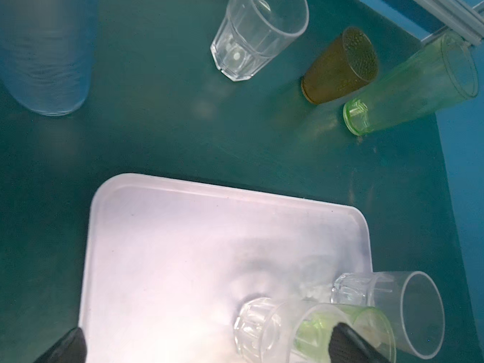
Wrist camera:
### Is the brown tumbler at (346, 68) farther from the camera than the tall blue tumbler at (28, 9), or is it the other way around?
the brown tumbler

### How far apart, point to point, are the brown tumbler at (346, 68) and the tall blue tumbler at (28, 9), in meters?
roughly 0.334 meters

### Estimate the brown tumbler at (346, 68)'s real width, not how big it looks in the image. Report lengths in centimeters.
roughly 6.6 centimeters

